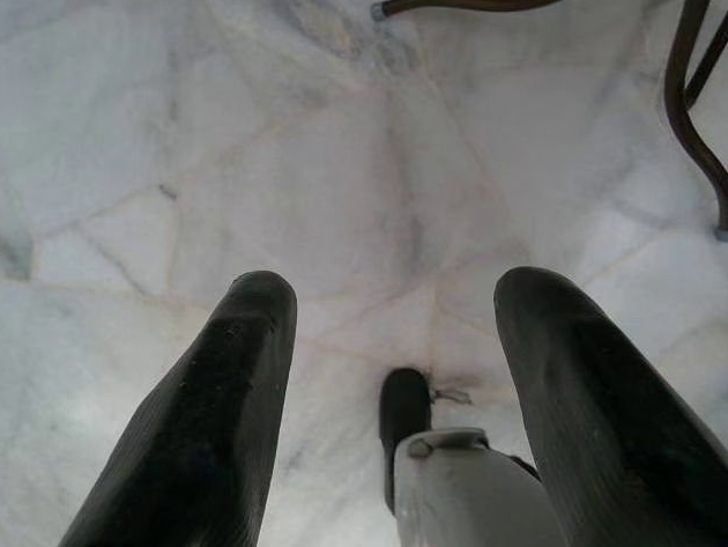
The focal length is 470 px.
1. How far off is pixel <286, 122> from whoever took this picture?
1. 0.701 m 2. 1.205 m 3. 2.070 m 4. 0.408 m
1
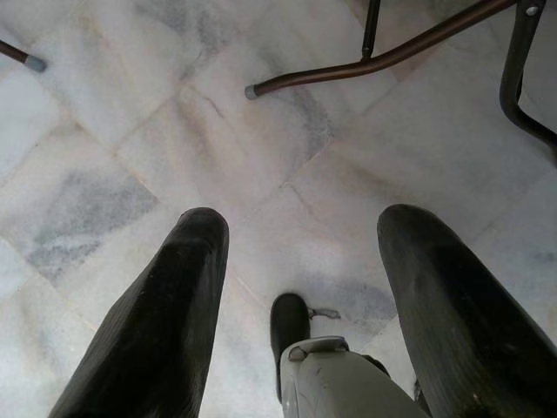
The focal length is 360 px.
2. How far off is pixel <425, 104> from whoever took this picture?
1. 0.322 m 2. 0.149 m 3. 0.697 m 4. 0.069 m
3
